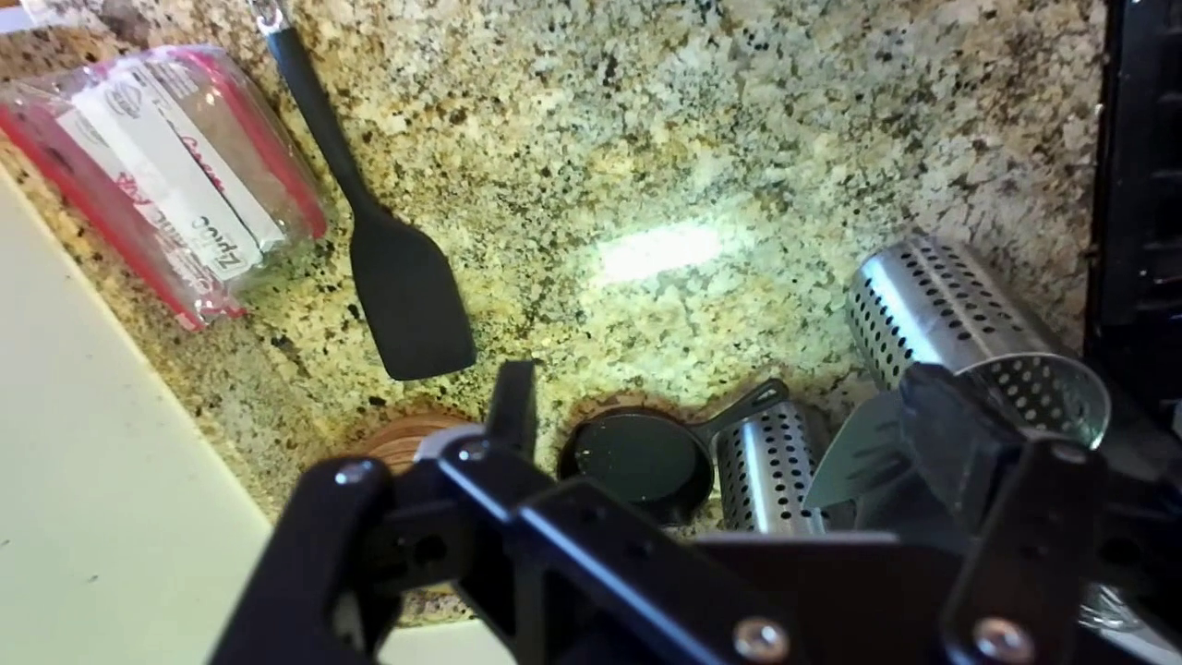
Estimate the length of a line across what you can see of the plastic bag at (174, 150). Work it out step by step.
Physical span ≈ 16.1 cm
Endpoints: (94, 226), (250, 81)
Span in the image = √((250 - 94)² + (226 - 81)²) = 213 px
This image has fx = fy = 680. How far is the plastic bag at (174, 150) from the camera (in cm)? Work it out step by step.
Depth = focal length · physical span / span in the image = 680 · 16.1 / 213 = 51.4 cm
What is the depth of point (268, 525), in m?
0.669
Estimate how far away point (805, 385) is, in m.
0.658
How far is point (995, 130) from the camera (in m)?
0.525
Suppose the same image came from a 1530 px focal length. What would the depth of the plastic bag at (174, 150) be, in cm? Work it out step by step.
Depth = focal length · physical span / span in the image = 1530 · 16.1 / 213 = 115.6 cm
